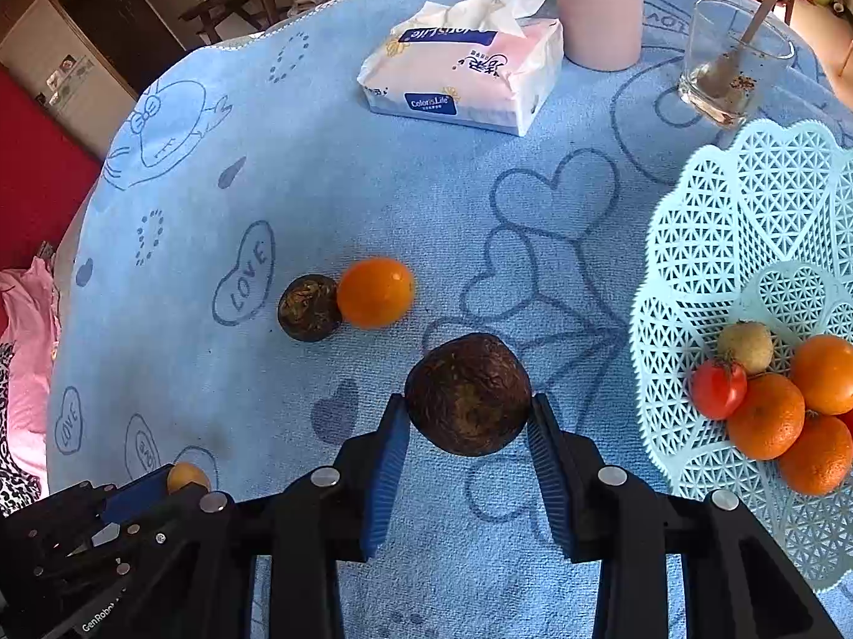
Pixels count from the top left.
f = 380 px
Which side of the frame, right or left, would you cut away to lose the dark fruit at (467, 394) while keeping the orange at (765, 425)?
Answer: left
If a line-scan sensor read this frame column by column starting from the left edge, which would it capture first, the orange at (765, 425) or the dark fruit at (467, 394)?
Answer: the dark fruit
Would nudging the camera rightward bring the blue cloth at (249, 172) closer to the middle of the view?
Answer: no
